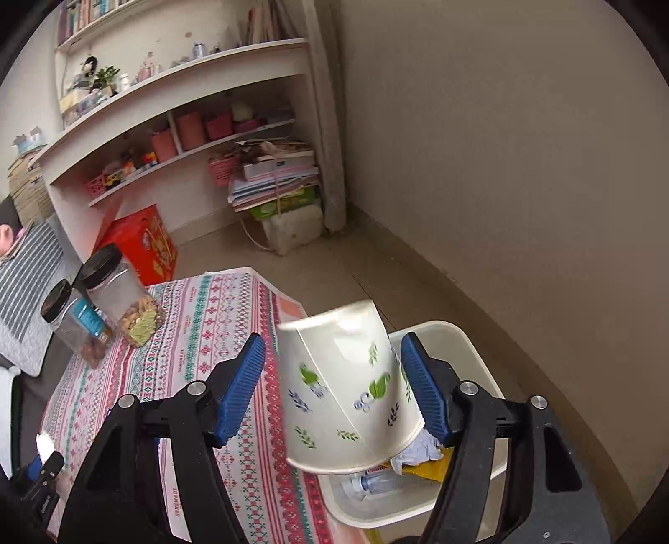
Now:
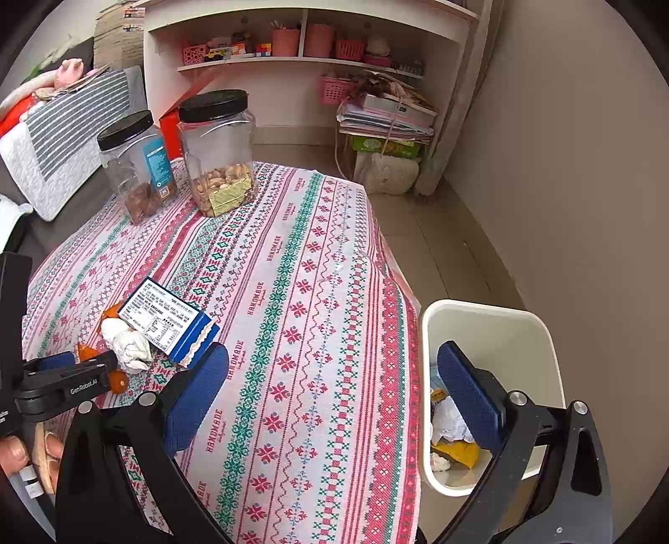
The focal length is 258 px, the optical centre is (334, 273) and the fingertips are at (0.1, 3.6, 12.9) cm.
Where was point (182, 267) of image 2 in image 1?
[130, 394]
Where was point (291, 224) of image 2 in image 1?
[188, 336]
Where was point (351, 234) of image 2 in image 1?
[232, 327]
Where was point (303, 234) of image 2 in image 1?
[196, 341]
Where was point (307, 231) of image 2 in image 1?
[199, 337]
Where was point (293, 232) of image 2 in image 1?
[190, 343]
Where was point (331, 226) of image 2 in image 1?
[217, 325]
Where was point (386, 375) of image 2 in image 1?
[275, 439]
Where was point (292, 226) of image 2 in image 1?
[189, 337]
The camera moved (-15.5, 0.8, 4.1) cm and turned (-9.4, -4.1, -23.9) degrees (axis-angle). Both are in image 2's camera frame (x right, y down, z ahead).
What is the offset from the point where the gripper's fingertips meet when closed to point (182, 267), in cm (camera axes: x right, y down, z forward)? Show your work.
In image 1: (130, 394)
Lens distortion: too large to triangulate
Estimated depth ≈ 27.4 cm
Right of the camera ≈ -18.5 cm
Down from the camera ≈ -0.8 cm
Offset = (right, down, depth) - fingertips = (-18.5, -0.8, 27.4) - (0.1, 3.6, 12.9) = (-18.6, -4.4, 14.5) cm
If I closed now, would that point be between the fingertips? no
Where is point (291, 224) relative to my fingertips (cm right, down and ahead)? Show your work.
In image 1: (188, 336)
Lens distortion: too large to triangulate
Estimated depth ≈ 32.7 cm
Right of the camera ≈ -5.6 cm
Down from the camera ≈ -6.3 cm
Offset = (right, down, depth) - fingertips = (-5.6, -6.3, 32.7) - (0.1, 3.6, 12.9) = (-5.7, -9.9, 19.8) cm
If I closed now, would that point be between the fingertips? no
